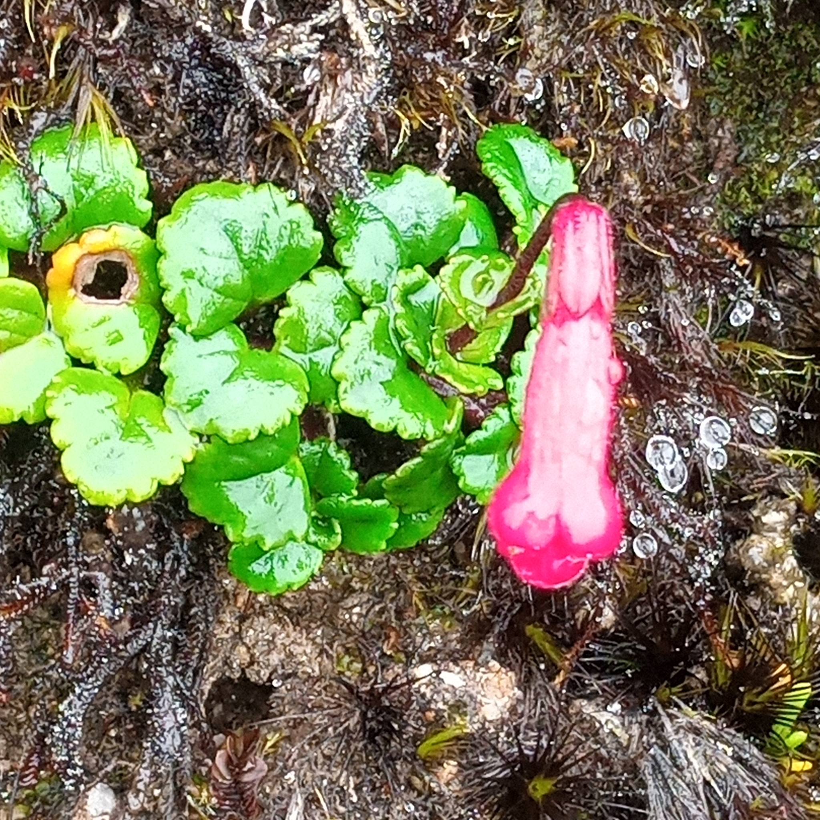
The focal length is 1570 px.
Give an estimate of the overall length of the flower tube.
~26 millimetres
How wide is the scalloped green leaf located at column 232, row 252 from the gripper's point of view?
~11 millimetres
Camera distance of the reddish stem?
~123 millimetres
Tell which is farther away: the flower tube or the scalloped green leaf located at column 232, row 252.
the scalloped green leaf
